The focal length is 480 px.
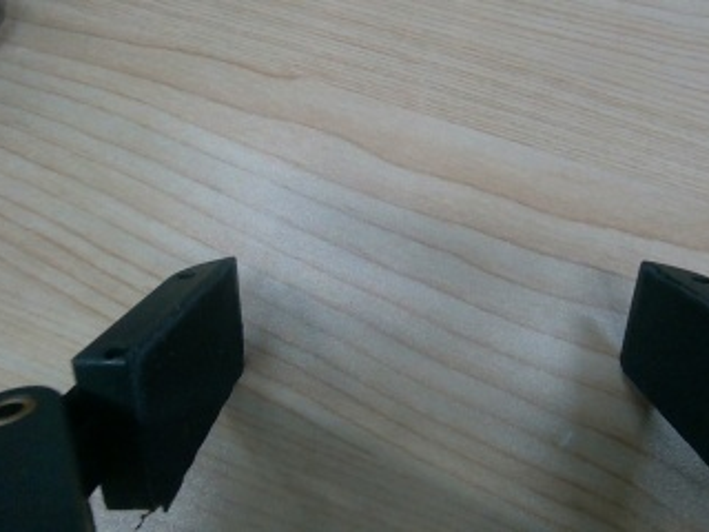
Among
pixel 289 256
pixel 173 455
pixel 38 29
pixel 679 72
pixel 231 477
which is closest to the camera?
pixel 173 455

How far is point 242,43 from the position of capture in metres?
0.150

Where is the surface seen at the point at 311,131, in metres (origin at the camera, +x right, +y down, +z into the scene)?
(-0.012, -0.036, 0.132)

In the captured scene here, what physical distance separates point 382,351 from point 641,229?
6.9cm

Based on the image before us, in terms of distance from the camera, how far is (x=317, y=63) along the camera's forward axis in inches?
5.68

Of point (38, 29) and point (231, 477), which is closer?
point (231, 477)

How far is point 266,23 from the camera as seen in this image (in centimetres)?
15.4

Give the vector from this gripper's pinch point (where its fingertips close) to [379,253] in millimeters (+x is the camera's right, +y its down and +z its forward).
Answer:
(-10, -9, 1)

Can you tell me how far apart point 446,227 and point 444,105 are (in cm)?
4.0

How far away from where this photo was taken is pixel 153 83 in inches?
5.66

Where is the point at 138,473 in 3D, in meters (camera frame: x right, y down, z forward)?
(-0.028, 0.027, 0.063)

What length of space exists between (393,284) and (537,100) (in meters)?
0.070

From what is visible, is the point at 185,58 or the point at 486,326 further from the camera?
the point at 185,58

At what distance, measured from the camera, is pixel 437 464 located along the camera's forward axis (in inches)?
3.58

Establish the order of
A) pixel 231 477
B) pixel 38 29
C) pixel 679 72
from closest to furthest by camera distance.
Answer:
pixel 231 477, pixel 679 72, pixel 38 29

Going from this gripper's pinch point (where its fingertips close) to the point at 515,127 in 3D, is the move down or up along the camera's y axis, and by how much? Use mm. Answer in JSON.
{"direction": "up", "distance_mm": 44}

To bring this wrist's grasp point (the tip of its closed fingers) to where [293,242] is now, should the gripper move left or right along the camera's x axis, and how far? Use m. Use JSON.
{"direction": "left", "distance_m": 0.030}

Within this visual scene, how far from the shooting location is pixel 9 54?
0.153 m

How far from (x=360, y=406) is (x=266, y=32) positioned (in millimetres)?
119

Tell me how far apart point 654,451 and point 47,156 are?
160 mm

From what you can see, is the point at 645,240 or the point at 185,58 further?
the point at 185,58

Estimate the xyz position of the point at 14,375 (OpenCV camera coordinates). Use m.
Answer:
(-0.071, 0.023, 0.105)

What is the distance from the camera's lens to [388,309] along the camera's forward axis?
0.106 metres

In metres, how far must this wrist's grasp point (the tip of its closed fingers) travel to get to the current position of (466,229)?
0.019

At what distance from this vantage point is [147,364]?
0.062 m

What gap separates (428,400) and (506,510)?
24mm

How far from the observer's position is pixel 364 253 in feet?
0.371
